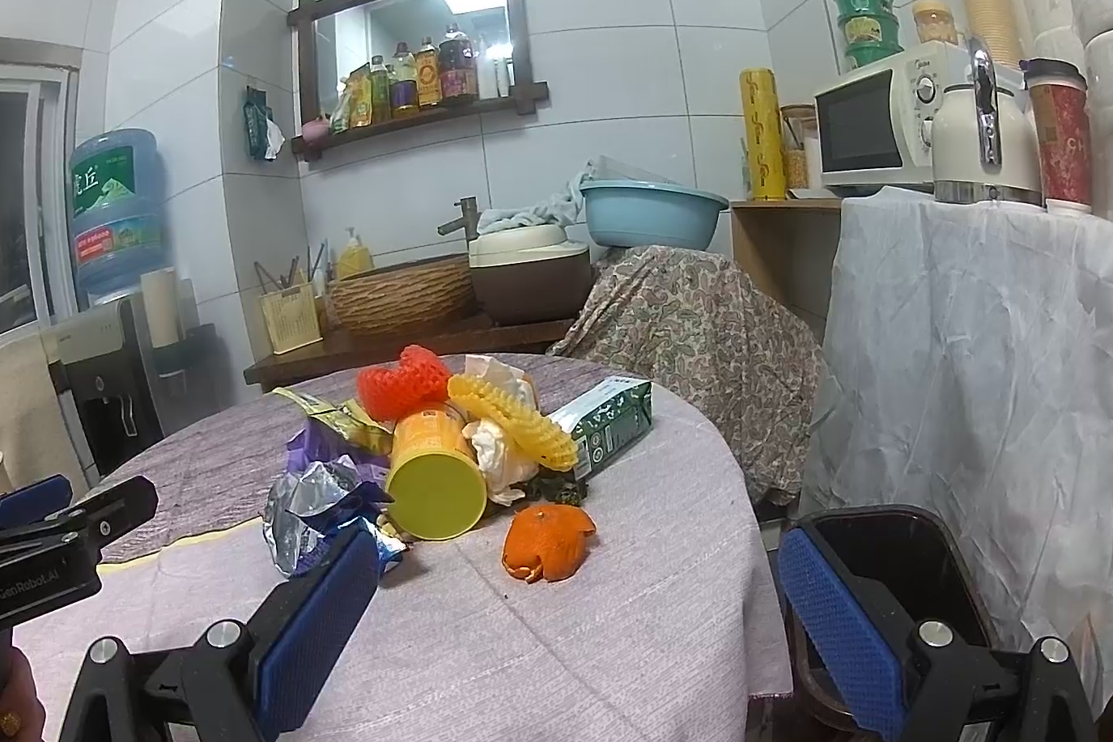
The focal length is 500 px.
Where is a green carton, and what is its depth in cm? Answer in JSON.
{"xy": [605, 422], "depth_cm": 39.6}
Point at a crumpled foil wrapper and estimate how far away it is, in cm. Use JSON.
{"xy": [306, 511], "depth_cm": 27.3}
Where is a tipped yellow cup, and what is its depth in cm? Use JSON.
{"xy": [433, 479], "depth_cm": 31.5}
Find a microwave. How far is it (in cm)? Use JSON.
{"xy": [877, 123], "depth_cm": 69.8}
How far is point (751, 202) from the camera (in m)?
1.184
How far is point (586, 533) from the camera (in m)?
0.301
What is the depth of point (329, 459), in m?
0.388
